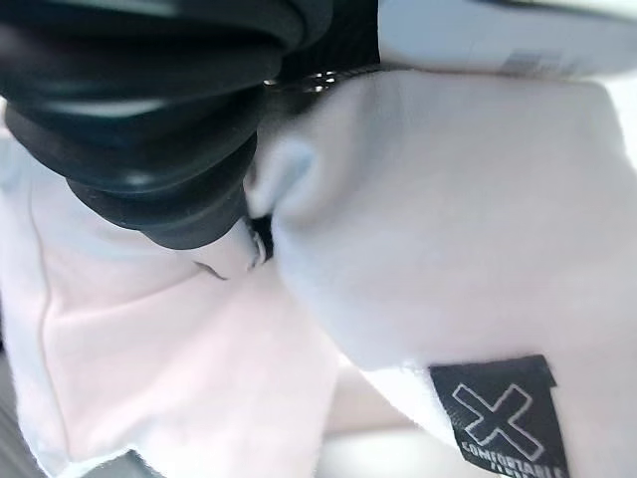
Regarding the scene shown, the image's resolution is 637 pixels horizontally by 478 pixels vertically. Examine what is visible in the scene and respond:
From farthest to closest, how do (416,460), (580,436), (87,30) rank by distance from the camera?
1. (416,460)
2. (580,436)
3. (87,30)

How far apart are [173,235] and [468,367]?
0.075m

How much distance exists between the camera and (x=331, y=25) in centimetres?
6.5

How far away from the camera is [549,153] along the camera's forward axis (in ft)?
0.256

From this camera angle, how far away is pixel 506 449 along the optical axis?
0.238ft

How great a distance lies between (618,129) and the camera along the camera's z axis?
7.9 centimetres

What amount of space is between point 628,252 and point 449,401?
5.9cm

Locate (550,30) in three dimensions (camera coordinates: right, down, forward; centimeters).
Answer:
(5.5, -5.0, 6.9)

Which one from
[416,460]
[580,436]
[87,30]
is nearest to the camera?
[87,30]

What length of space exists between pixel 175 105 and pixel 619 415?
0.362ft

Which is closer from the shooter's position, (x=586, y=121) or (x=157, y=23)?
(x=157, y=23)

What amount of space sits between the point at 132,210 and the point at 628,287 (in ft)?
0.382

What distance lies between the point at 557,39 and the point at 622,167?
3.7 cm

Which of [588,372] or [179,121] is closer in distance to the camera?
[179,121]

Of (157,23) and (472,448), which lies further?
(472,448)

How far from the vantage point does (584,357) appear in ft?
0.245

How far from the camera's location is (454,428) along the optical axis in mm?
76

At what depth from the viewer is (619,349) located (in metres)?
0.075

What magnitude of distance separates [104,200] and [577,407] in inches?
4.38

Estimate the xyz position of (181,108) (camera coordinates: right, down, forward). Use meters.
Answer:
(-0.018, -0.022, 0.048)

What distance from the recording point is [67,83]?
3.7 centimetres

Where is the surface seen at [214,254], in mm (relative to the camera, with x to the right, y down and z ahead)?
(-26, 0, 90)

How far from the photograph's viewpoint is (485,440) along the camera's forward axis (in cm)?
7.4
